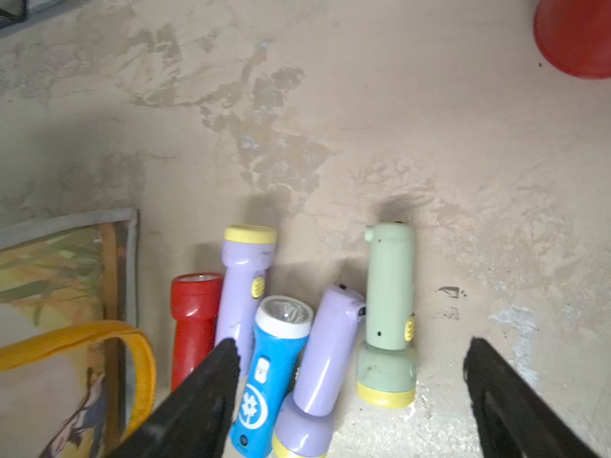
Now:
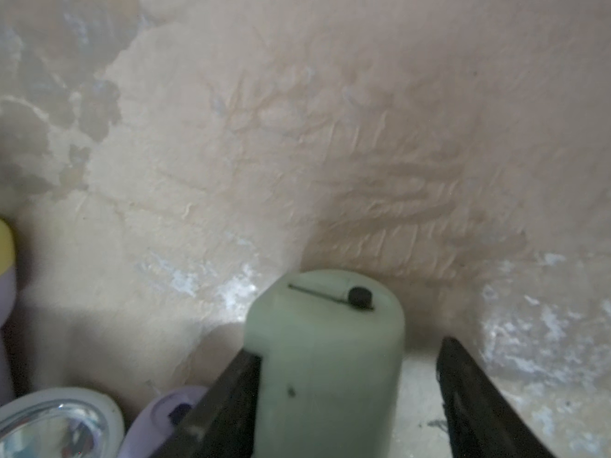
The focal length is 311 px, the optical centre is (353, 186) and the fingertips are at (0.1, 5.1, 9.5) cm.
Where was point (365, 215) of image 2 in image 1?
[404, 205]
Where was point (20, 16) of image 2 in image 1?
[288, 158]
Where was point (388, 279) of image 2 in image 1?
[414, 226]
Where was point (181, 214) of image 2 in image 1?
[338, 216]
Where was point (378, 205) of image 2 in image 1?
[408, 202]
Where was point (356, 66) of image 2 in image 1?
[397, 159]
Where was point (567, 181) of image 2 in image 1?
[467, 185]
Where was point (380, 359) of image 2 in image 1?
[407, 239]
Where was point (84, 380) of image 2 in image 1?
[290, 297]
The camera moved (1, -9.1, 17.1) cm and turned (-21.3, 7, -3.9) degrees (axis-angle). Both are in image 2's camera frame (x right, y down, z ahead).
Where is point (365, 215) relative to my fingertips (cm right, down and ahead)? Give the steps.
Match in image 1: (404, 205)
Lens distortion: small
Without the rotation = (404, 205) rotated by (21.3, -7, 3.9) degrees = (369, 89)
Shift in y = 89 - 215 = -126 px
Pixels from centre = 89 - 186 = -97 px
Depth = (focal length · move down - pixels from centre · move ahead) / shift = (311 · (-9.1) - (-97) · 17.1) / (-126) = (-2830.1 - (-1658.7)) / (-126) = -1171.4 / (-126) = 9.3 cm
Right of the camera = (x - centre x) · depth / focal length = (365 - 353) · 9.3 / 311 = 0.4 cm
Down from the camera = (y - centre y) · depth / focal length = (215 - 186) · 9.3 / 311 = 0.9 cm
Offset = (right, down, depth) - fingertips = (0.4, 0.9, 9.3) - (0.1, 5.1, 9.5) = (0.3, -4.2, -0.2) cm
If I closed now, would that point be between the fingertips? no
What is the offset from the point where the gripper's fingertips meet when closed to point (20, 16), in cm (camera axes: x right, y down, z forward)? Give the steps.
Match in image 1: (288, 158)
Lens distortion: small
Without the rotation = (288, 158) rotated by (21.3, -7, 3.9) degrees = (243, 21)
Shift in x = 243 - 20 = 223 px
Pixels from centre = 243 - 353 = -110 px
Depth = (focal length · move right - pixels from centre · move ahead) / shift = (311 · 1 - (-110) · 17.1) / 223 = (311 - (-1881)) / 223 = 2192 / 223 = 9.8 cm
Right of the camera ≈ -10.5 cm
Down from the camera ≈ -5.0 cm
Offset = (right, down, depth) - fingertips = (-10.5, -5.0, 9.8) - (0.1, 5.1, 9.5) = (-10.6, -10.1, 0.3) cm
If I closed now, would that point be between the fingertips? no
